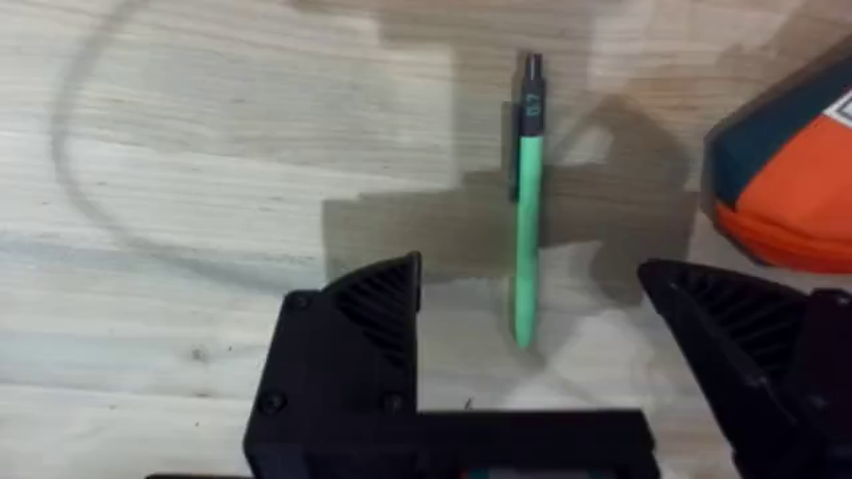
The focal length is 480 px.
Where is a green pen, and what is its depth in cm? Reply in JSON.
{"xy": [527, 228], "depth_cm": 23.5}
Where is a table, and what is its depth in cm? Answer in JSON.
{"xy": [200, 200], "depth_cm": 22.7}
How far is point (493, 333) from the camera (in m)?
0.262
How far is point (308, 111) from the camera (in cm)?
21.5
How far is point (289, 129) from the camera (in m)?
0.218
